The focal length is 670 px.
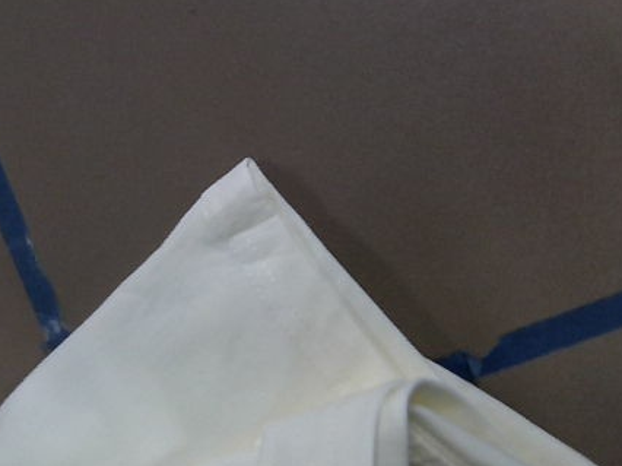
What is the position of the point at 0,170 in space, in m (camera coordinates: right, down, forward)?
(-0.110, -0.022, 0.235)

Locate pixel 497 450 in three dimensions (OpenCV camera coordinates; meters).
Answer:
(0.050, 0.059, 0.186)

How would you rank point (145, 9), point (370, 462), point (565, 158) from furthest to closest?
point (145, 9) → point (565, 158) → point (370, 462)

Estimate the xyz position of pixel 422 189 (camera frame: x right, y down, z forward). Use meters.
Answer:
(0.034, -0.014, 0.210)

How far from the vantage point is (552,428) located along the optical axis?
0.205m

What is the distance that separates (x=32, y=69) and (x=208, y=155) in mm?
71

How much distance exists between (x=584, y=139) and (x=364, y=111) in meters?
0.065

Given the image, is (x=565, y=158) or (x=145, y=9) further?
(x=145, y=9)

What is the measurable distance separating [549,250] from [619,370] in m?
0.040

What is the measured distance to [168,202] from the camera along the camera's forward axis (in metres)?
0.225

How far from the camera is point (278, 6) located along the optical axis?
0.707 ft

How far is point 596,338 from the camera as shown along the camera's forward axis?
20.3 cm

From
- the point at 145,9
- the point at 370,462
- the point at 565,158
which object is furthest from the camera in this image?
the point at 145,9

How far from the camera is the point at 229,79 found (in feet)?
0.720

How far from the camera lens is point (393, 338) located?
20.3 cm

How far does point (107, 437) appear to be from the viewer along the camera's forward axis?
0.222 metres

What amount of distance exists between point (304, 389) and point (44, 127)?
0.415 feet

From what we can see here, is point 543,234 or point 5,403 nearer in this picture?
point 543,234

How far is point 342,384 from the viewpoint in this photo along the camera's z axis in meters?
0.206

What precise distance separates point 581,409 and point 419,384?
5.7cm

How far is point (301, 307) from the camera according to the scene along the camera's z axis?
8.22 inches

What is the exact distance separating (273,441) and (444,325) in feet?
0.212

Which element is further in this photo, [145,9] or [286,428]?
[145,9]
